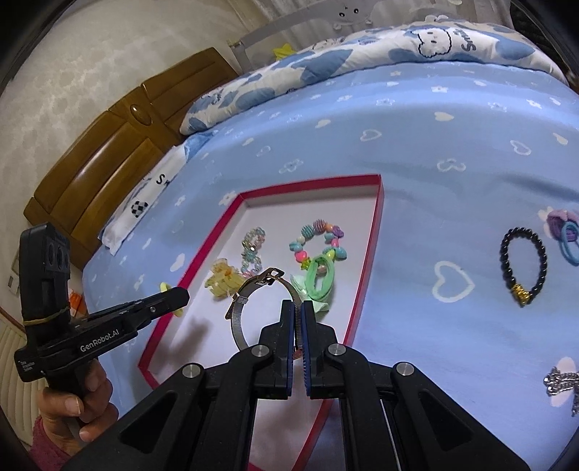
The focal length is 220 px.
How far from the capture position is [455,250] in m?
0.152

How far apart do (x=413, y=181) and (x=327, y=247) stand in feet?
0.411

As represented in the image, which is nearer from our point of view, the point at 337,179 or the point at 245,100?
the point at 337,179

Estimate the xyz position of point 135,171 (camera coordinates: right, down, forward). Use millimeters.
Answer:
(-884, -427, 952)

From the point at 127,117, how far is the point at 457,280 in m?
1.519

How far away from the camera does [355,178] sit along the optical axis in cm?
23.1

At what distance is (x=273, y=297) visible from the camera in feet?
0.686

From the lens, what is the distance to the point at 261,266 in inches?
9.63

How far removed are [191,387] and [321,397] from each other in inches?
1.77

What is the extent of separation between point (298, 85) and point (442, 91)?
62.1 cm

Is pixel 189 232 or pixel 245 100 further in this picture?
pixel 245 100

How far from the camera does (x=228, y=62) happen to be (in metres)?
1.278

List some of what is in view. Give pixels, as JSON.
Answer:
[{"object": "watch", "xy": [252, 307]}]

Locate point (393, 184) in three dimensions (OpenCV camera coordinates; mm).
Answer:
(113, -72, 229)

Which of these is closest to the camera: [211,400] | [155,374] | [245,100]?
[211,400]

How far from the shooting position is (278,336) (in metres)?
0.092

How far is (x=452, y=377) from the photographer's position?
9.8 centimetres

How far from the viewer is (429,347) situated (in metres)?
0.121
